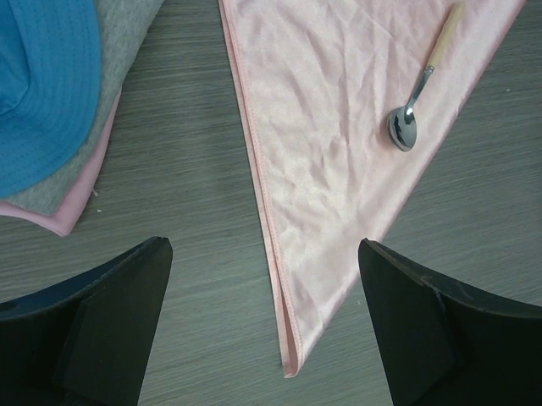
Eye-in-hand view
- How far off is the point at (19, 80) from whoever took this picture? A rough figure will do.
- 0.23 m
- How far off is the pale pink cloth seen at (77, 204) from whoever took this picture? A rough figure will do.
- 0.26 m
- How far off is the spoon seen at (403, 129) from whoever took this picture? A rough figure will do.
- 0.34 m
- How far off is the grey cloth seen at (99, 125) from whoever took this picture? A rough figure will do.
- 0.25 m
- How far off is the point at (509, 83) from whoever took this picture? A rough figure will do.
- 0.37 m
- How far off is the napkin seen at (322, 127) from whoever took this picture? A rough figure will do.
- 0.32 m
